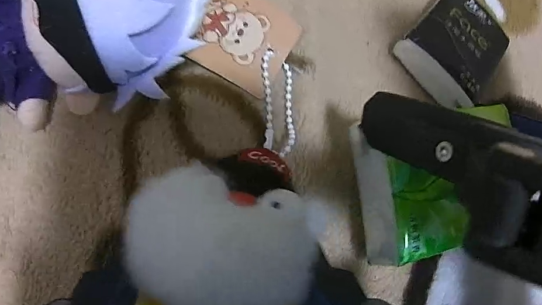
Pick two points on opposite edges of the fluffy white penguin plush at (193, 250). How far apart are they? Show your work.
Real size ≈ 5.5 cm
Edge pixels: (123, 243), (315, 263)
Size in pixels = √((315 − 123)² + (263 − 243)²) = 193 px
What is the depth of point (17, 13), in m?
0.111
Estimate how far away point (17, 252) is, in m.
0.121
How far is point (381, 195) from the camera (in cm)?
11.4
